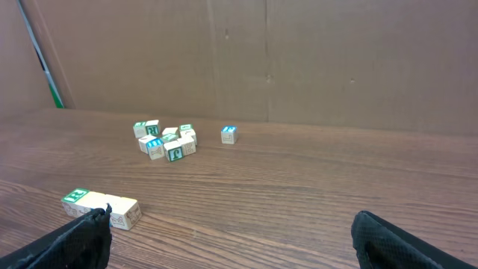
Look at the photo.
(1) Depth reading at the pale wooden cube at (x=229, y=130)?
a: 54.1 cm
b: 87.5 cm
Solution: a
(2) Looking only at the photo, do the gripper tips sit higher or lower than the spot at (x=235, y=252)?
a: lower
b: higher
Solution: b
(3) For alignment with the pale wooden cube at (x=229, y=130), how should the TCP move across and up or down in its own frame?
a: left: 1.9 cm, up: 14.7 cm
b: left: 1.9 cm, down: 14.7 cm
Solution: b
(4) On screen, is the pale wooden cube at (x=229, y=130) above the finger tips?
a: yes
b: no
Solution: a
